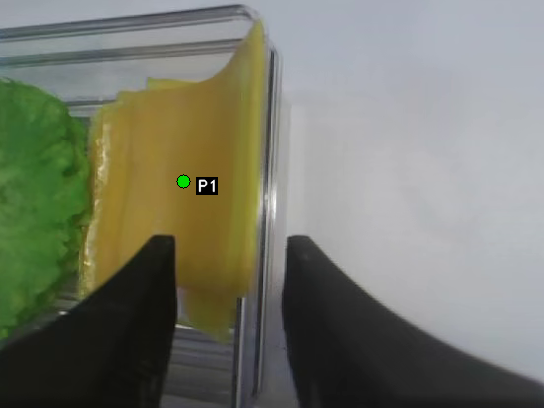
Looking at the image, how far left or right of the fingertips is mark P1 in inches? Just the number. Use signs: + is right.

-0.7

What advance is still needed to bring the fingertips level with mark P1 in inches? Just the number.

2.6

